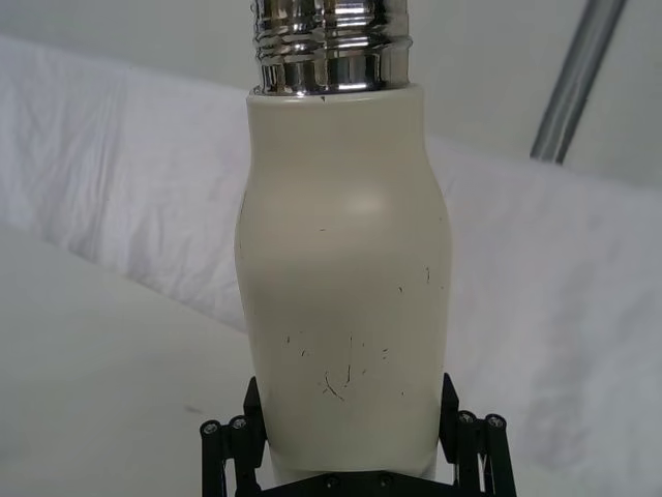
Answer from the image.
Out of the thermos near x=343, y=300 and pixel x=28, y=21, the one further from the camera is pixel x=28, y=21.
Seen from the camera, pixel x=473, y=284 lies at a depth of 0.496 metres.
The photo places pixel x=69, y=452 at a depth of 0.306 metres.
In this image, the depth of pixel x=89, y=325 is roughly 0.469 metres.
Measured from the camera, pixel x=251, y=436 is 0.145 metres away.
Between pixel x=71, y=61 and pixel x=145, y=390, the lens is nearest to pixel x=145, y=390.
As the crow flies, pixel x=89, y=325 to pixel x=28, y=21 is 0.596 metres.
